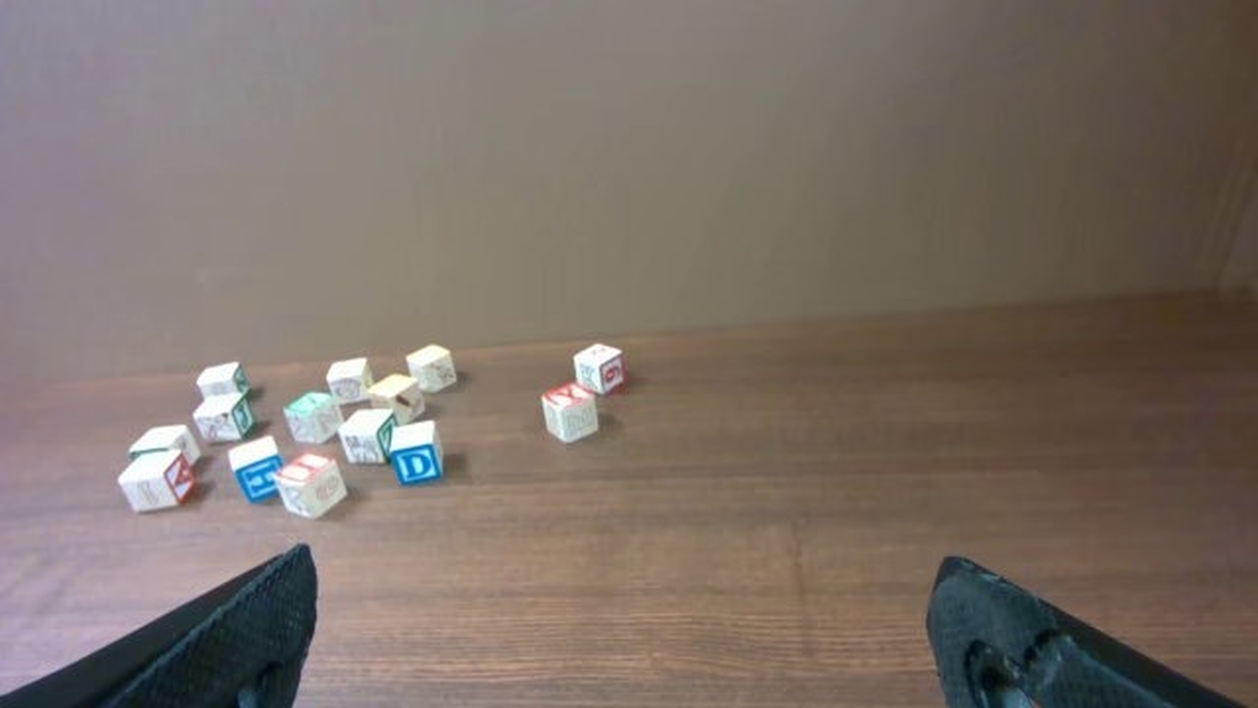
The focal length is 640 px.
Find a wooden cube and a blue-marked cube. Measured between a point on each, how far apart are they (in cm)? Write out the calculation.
Wooden cube: pixel (154, 480), depth ~ 44.1 cm
Blue-marked cube: pixel (417, 443), depth ~ 43.7 cm
Gap in the image plane ~ 18.8 cm
Depth gap = 44.1 - 43.7 = 0.4 cm
Distance = sqrt(gap in the image plane**2 + depth gap**2) = sqrt(18.8**2 + 0.4**2) = 18.8 cm
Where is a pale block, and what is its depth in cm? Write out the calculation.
Pixel: (311, 413)
Opposite edges: (302, 395), (325, 441)
Size in pixels = sqrt((325 - 302)**2 + (441 - 395)**2) = 51 px
Physical size ~ 4.1 cm
Depth = focal length * physical size / size in pixels = 640 * 4.1 / 51 = 51.5 cm
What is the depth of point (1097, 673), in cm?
6.3
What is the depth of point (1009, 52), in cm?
51.3
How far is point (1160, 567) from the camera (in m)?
0.310
